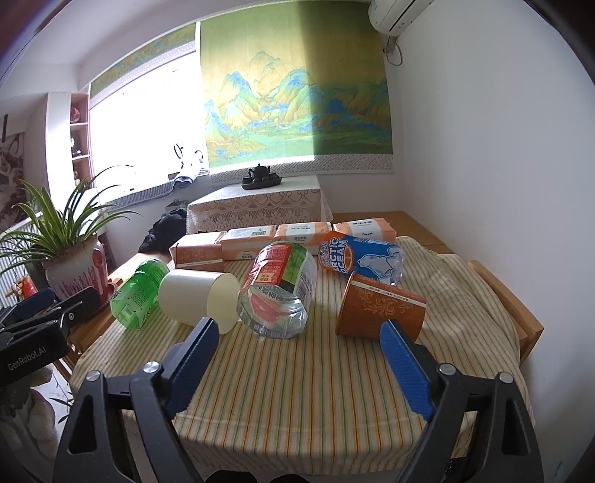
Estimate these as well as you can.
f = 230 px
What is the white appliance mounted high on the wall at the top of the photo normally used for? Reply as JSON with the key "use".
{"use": "cooling or heating the air in a room"}

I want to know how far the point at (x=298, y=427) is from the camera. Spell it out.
sixteen centimetres

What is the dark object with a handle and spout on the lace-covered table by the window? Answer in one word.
Teapot

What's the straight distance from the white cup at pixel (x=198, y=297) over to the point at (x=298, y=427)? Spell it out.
seventeen centimetres

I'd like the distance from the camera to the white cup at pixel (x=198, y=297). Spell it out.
twenty-four centimetres

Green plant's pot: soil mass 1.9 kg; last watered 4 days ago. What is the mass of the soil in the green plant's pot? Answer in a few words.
1.9 kg

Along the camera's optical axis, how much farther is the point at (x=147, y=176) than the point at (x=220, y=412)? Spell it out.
one hundred ninety-three centimetres

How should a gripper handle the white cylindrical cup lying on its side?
Grip it gently around its side so that it doesn't get crushed or roll away.

